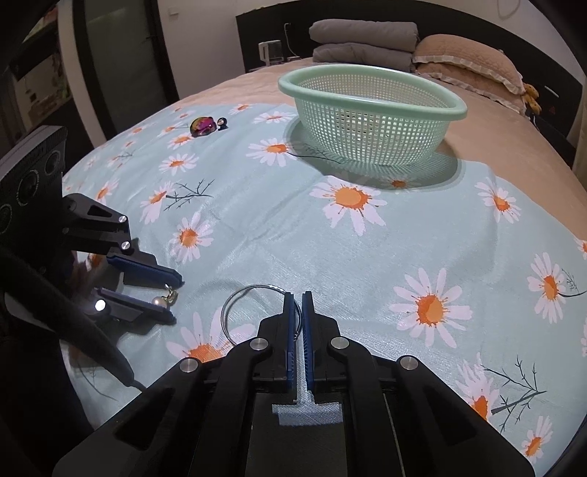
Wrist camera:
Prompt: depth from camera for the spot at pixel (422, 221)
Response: 5.9 inches

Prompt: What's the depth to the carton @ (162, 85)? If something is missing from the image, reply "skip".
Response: skip

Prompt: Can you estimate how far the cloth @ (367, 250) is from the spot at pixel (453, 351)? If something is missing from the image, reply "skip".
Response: 3.3 inches

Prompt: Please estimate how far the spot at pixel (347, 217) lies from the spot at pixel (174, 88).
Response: 78.9 inches

